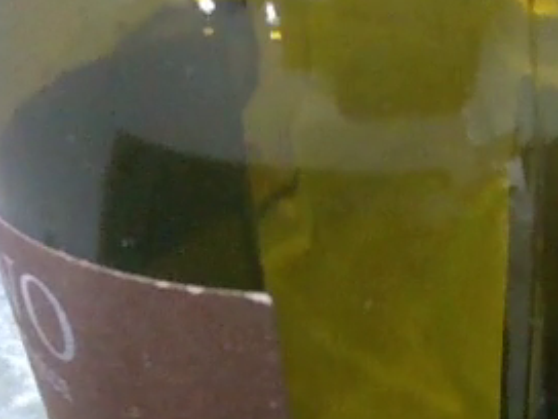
(1) Is point <405, 253> in excess of 1 inch from the lens?
1: Yes
2: No
Solution: 1
(2) Need depth of point <15, 3> from the camera.
1: 2.5 inches
2: 1.1 inches
Solution: 1
(3) How far off is point <142, 409> from whoever took this picture?
1: 4.3 inches
2: 6.9 inches
3: 11.3 inches
4: 2.6 inches
Solution: 4
(4) In this picture, how far from the camera is point <538, 374>?
1: 1.7 inches
2: 2.3 inches
Solution: 2
(5) Which is closer to where the photo was taken from, point <95, 309> or point <7, 376>?
1: point <7, 376>
2: point <95, 309>
Solution: 2
(6) Give the depth of point <534, 298> relative to the camera.
1: 2.3 inches
2: 3.4 inches
3: 1.5 inches
4: 5.1 inches
Solution: 1
